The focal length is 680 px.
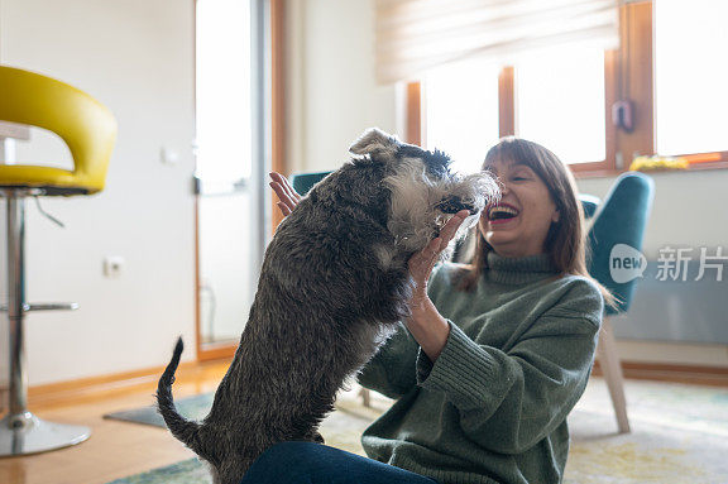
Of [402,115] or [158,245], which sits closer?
[158,245]

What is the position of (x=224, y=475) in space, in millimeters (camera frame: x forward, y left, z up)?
(962, 199, -333)

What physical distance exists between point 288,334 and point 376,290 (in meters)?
0.14

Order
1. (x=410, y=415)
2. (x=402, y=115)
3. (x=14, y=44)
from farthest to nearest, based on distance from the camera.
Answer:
(x=402, y=115) > (x=14, y=44) > (x=410, y=415)

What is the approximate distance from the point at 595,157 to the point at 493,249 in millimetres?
3077

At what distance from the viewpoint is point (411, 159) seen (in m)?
1.04

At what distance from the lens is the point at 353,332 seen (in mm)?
970

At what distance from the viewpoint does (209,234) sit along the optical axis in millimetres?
4797

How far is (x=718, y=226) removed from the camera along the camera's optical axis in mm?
3649

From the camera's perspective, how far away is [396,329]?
1036mm

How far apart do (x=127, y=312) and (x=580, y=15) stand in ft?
10.3

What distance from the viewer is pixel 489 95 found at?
4647 millimetres

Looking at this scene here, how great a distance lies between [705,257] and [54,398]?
3466mm

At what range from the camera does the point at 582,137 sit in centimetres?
429

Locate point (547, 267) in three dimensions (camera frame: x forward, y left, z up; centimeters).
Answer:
(136, -37, -5)

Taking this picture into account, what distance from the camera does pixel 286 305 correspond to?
0.95 meters

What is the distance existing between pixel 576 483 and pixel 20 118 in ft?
7.07

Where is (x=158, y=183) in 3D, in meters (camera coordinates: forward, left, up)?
(4.02, 1.20, 0.34)

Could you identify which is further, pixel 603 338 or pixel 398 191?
pixel 603 338

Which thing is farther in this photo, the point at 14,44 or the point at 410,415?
the point at 14,44

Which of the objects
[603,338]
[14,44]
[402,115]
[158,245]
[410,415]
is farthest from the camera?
[402,115]

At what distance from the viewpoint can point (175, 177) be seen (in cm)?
413

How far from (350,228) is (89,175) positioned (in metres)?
1.79
